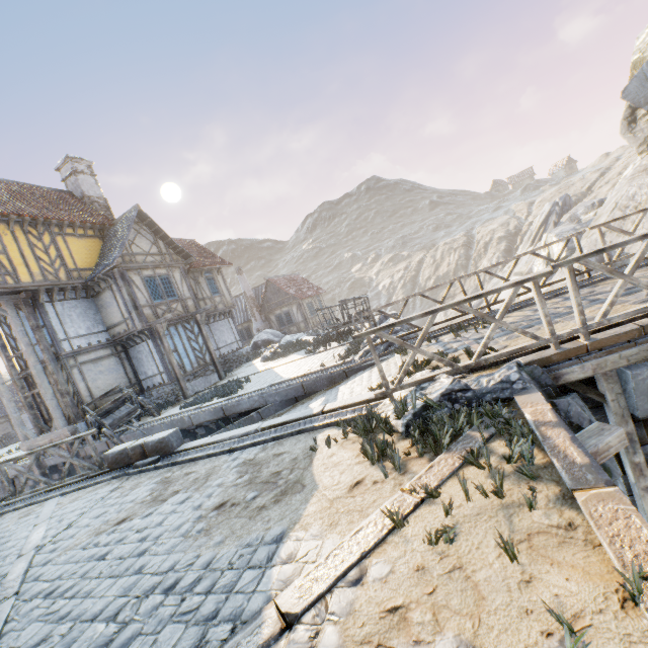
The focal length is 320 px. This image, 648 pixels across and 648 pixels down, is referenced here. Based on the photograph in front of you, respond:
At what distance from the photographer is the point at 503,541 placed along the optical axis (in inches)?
83.9

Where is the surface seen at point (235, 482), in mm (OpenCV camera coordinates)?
(-1337, 2392, 4891)

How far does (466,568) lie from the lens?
2227 mm

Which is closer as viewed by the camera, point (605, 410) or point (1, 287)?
point (605, 410)

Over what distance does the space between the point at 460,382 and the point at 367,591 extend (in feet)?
9.45

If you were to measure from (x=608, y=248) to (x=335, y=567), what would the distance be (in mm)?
5186

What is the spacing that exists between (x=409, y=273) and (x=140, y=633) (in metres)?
63.8

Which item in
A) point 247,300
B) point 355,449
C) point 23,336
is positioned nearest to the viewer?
point 355,449

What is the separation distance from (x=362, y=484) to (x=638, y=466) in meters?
4.29

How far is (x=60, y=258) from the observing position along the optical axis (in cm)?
1470

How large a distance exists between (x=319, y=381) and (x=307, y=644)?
24.5ft

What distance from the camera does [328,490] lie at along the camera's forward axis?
12.3 feet

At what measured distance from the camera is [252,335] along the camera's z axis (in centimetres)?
3312

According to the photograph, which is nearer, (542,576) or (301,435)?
(542,576)

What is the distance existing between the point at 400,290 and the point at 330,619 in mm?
58748

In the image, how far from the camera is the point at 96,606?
10.8 feet

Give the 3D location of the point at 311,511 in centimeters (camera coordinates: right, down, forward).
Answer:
(-14, 202, 349)

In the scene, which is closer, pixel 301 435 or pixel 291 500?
pixel 291 500

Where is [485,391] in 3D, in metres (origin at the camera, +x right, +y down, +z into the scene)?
(2.16, 0.90, 4.33)

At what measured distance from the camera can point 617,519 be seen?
210 centimetres

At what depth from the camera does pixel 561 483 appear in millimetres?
2617

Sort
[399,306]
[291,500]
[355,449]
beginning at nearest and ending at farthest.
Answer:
1. [291,500]
2. [355,449]
3. [399,306]

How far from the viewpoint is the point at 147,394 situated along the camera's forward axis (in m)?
16.7
